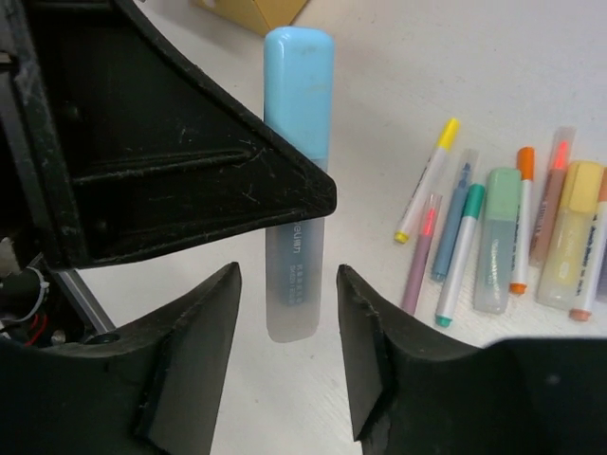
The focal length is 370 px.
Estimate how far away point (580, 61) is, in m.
0.319
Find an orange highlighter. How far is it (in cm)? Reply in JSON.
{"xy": [565, 133], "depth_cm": 30.3}
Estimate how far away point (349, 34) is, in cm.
40.7
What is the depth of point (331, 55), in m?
0.122
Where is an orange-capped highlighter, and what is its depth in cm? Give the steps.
Pixel: (525, 160)
Opposite edges: (519, 294), (526, 147)
Apparent size = sqrt((526 - 519)^2 + (294 - 147)^2) = 147 px
Actual size: about 12.3 cm
Depth = focal length * actual size / apparent size = 370 * 12.3 / 147 = 31.0 cm
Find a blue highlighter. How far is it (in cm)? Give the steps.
Pixel: (469, 161)
Opposite edges: (436, 281), (471, 150)
Apparent size = sqrt((471 - 436)^2 + (281 - 150)^2) = 136 px
Actual size: about 12.0 cm
Depth = focal length * actual size / apparent size = 370 * 12.0 / 136 = 32.6 cm
